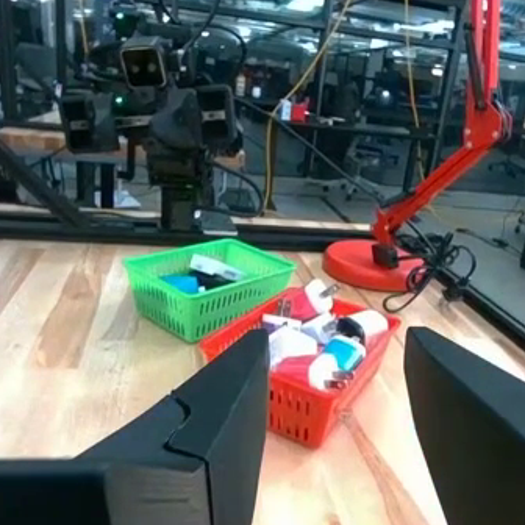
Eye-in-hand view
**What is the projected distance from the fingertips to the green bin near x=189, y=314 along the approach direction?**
34 cm

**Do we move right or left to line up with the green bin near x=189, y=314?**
left

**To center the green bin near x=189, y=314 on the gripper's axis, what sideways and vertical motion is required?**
left: 12 cm; down: 15 cm

